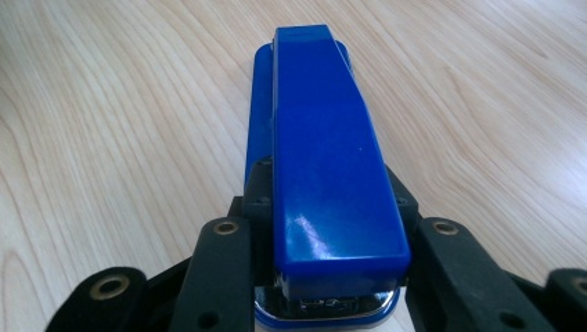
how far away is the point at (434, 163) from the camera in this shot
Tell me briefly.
Depth: 144 mm.
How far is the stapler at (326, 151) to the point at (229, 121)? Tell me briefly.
Around 80 mm, point to point.
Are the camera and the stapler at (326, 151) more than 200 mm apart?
no
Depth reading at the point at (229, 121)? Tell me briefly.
150 mm, roughly.
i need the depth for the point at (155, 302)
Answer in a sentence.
The camera is 64 mm from the point at (155, 302).
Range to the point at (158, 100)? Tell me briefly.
Somewhere near 154 mm.
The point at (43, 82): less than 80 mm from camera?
no
